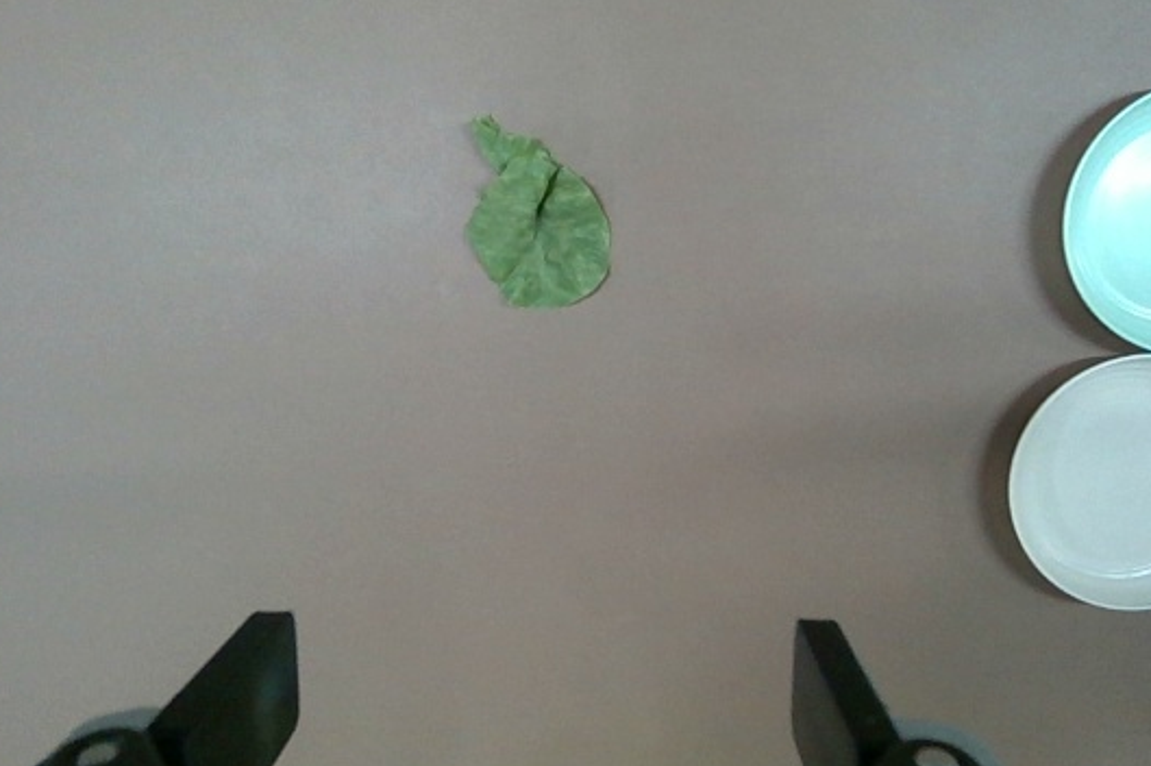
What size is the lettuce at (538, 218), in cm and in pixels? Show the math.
Real size ≈ 12.2 cm
Edges: (538, 142), (538, 307)
Size in the image = 307 − 142 = 165 px
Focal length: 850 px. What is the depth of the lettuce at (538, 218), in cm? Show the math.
Depth = focal length × real size / size in the image = 850 × 12.2 / 165 = 62.8 cm
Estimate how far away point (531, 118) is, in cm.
62.4
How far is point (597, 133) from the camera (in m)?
0.624
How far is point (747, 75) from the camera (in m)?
0.616
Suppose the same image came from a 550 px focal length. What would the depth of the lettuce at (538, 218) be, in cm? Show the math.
Depth = focal length × real size / size in the image = 550 × 12.2 / 165 = 40.7 cm
